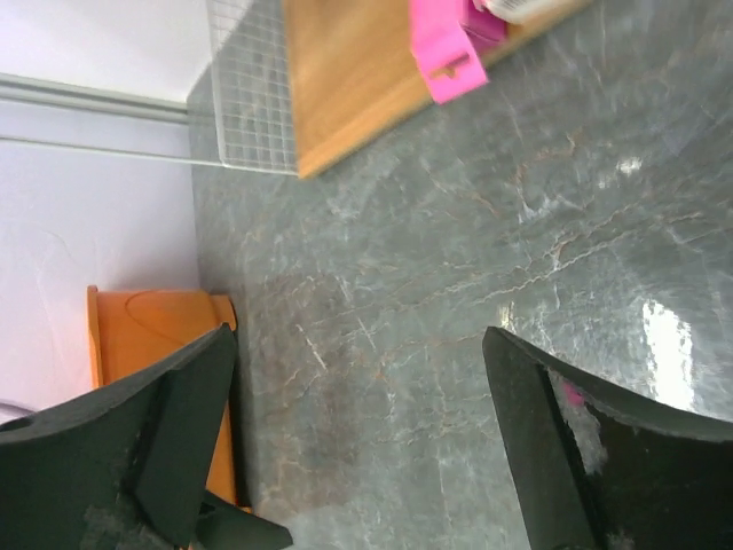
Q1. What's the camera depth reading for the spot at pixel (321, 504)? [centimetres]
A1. 44 cm, roughly.

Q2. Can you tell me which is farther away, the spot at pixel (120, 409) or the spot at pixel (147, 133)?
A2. The spot at pixel (147, 133) is further away.

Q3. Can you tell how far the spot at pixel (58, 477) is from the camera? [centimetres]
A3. Depth: 6 cm.

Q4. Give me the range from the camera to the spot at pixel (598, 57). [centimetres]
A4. 20 cm.

